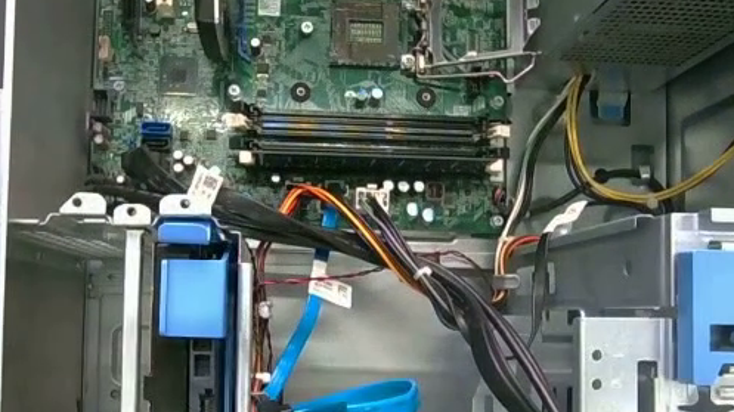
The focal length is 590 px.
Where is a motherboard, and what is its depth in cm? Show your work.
Pixel: (279, 58)
Edge pixels: (95, 61), (505, 83)
Apparent size = √((505 − 95)² + (83 − 61)²) = 411 px
Real size ≈ 24.1 cm
Depth = focal length × real size / apparent size = 590 × 24.1 / 411 = 34.6 cm
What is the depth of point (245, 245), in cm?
22.2
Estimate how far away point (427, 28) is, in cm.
34.3
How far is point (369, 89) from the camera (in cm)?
34.6
